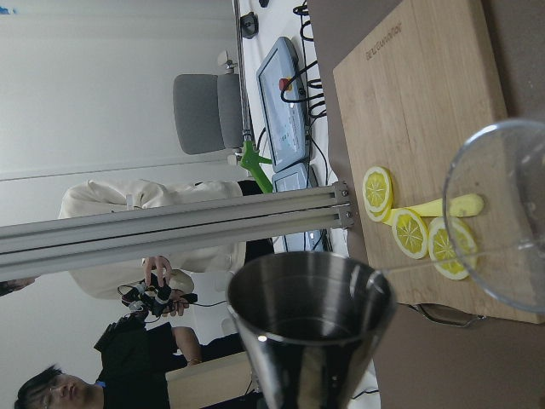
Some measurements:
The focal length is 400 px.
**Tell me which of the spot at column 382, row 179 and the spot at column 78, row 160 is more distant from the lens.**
spot at column 78, row 160

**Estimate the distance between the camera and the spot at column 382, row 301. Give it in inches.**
7.1

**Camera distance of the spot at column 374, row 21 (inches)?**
19.3

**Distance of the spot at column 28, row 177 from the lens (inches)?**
87.8

